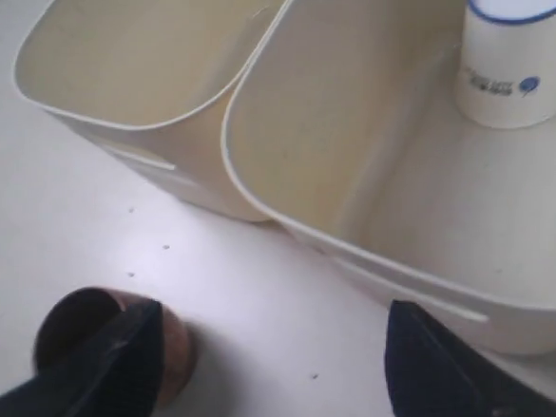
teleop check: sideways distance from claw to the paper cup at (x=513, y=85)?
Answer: Right: 14.3 cm
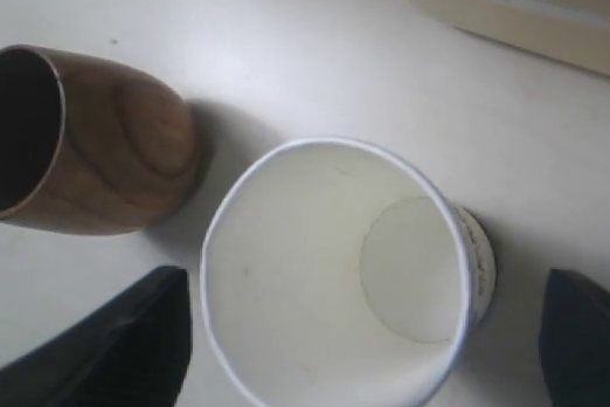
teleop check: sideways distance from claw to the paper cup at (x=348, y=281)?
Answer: Left: 0.7 cm
